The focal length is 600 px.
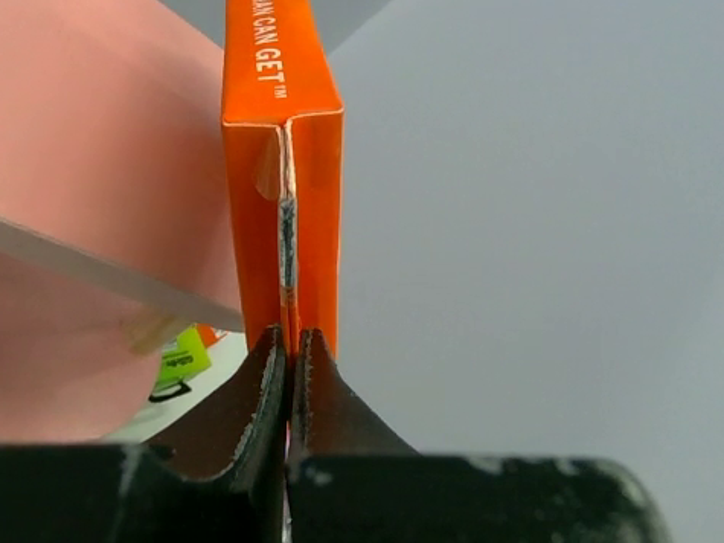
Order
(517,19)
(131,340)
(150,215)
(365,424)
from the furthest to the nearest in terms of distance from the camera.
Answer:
(517,19) → (131,340) → (150,215) → (365,424)

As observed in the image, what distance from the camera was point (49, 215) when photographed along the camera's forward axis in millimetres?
181

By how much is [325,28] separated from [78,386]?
1.808ft

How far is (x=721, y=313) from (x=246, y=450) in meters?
0.62

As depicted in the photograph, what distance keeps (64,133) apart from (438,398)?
0.59m

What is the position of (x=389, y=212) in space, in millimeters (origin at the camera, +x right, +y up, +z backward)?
(33, 73, -750)

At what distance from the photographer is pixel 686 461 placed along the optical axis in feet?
1.98

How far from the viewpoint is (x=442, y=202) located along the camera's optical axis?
2.349 ft

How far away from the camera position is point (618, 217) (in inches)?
24.53

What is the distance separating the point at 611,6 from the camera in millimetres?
619

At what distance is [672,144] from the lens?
23.43 inches

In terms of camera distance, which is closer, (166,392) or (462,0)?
(166,392)

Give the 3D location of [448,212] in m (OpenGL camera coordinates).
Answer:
(0.101, 0.069, -0.713)

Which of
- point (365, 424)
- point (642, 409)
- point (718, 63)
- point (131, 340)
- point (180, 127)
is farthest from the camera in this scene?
point (642, 409)

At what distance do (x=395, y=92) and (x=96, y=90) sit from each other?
21.89 inches

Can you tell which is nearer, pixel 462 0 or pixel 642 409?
pixel 642 409

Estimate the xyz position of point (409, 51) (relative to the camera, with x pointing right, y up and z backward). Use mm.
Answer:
(57, 268, -732)

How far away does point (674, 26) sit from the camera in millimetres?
591

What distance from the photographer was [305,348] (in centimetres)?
12.4

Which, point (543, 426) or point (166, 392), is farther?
point (543, 426)

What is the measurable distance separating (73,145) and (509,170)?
1.794ft

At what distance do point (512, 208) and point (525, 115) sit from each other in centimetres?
10.2

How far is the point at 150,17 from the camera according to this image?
0.29 meters
